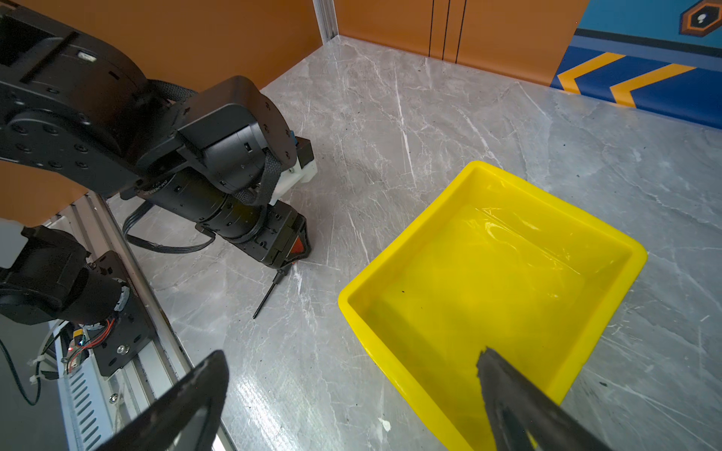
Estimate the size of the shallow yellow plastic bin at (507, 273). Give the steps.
Actual size ≈ 24.7 cm
Edges: (402, 395), (585, 212)
Size in pixels = √((585 - 402)² + (395 - 212)²) = 259 px
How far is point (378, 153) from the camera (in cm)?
46.2
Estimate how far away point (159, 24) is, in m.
0.51
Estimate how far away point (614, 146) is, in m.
0.39
